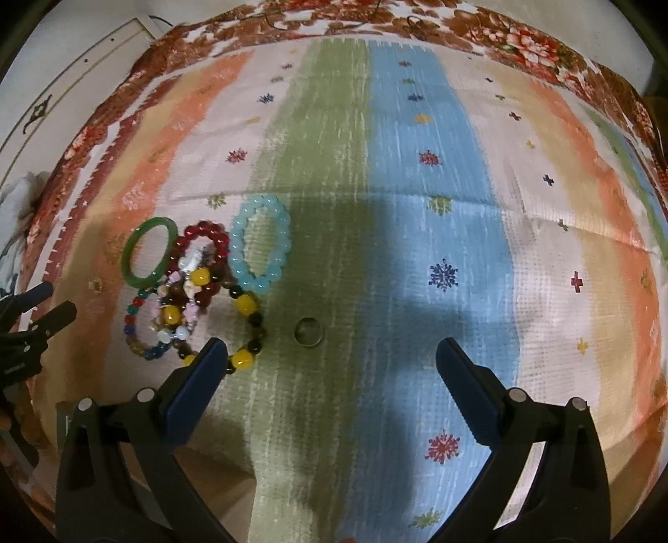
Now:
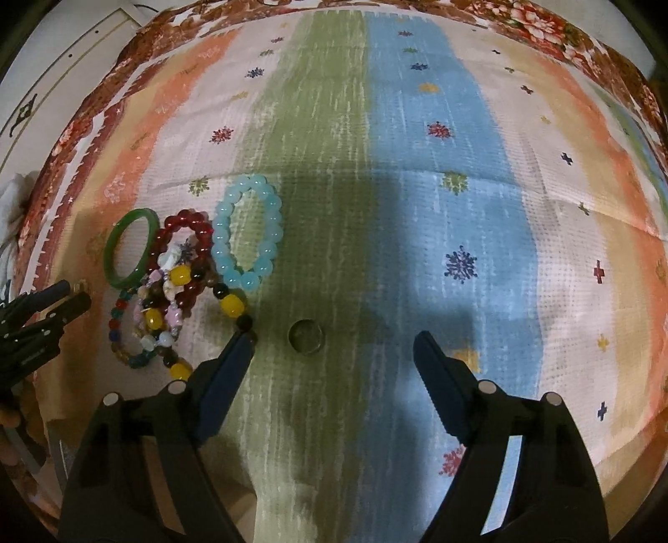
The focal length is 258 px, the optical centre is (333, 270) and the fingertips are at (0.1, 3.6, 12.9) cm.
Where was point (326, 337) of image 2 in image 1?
[326, 333]
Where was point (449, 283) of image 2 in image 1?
[433, 291]
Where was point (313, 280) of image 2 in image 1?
[316, 285]
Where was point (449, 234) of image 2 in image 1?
[434, 249]
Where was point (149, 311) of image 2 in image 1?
[167, 307]
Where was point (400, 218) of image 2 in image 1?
[392, 236]
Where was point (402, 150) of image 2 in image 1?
[396, 176]
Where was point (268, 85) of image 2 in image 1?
[279, 112]
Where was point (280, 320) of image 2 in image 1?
[286, 318]
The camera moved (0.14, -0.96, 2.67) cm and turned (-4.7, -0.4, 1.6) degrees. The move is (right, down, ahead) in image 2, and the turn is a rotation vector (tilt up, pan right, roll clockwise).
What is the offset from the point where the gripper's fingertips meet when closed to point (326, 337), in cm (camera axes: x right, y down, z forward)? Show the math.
Match in image 1: (326, 333)
Lens distortion: small
Without the rotation = (326, 333) rotated by (4.7, 0.4, -1.6) degrees = (329, 311)
Disparity in y = 311 − 337 = -26 px
Pixels from centre = 311 − 270 = 41 px
Depth = (focal length × move down − pixels from centre × move ahead) / disparity = (258 × (-0.96) − 41 × 2.67) / (-26) = (-247.68 − 109.47) / (-26) = -357.15 / (-26) = 13.7 cm
Right of the camera = (x − centre x) × depth / focal length = (326 − 333) × 13.7 / 258 = -0.4 cm
Down from the camera = (y − centre y) × depth / focal length = (337 − 270) × 13.7 / 258 = 3.6 cm
Offset = (right, down, depth) − fingertips = (-0.4, 3.6, 13.7) − (0.1, 3.6, 12.9) = (-0.5, 0.0, 0.8) cm
Would the fingertips close on that exact spot? maybe
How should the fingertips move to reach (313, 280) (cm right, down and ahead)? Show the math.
Match in image 1: (316, 285)
Lens distortion: small
Without the rotation = (316, 285) rotated by (4.7, 0.4, -1.6) degrees = (318, 264)
Disparity in y = 264 − 280 = -16 px
Pixels from centre = 264 − 270 = -6 px
Depth = (focal length × move down − pixels from centre × move ahead) / disparity = (258 × (-0.96) − (-6) × 2.67) / (-16) = (-247.68 − (-16.02)) / (-16) = -231.66 / (-16) = 14.5 cm
Right of the camera = (x − centre x) × depth / focal length = (313 − 333) × 14.5 / 258 = -1.1 cm
Down from the camera = (y − centre y) × depth / focal length = (280 − 270) × 14.5 / 258 = 0.6 cm
Offset = (right, down, depth) − fingertips = (-1.1, 0.6, 14.5) − (0.1, 3.6, 12.9) = (-1.2, -3.0, 1.6) cm
Would the fingertips close on that exact spot? no
